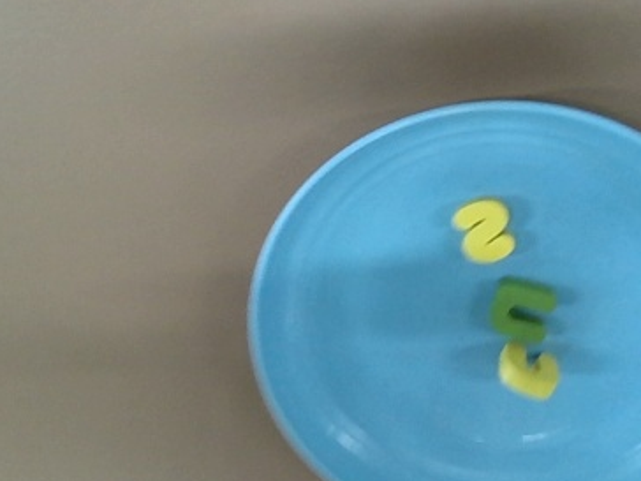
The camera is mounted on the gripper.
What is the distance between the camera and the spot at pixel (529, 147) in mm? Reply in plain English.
About 236 millimeters.
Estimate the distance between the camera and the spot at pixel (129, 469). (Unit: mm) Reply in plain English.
That's 357 millimeters.
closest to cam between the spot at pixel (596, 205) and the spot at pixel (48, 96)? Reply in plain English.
That would be the spot at pixel (596, 205).
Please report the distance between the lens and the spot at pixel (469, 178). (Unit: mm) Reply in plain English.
248 millimeters from the camera.
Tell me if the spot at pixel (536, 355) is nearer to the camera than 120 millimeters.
No.
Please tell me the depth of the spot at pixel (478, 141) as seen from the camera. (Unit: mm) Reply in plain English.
That's 239 millimeters.
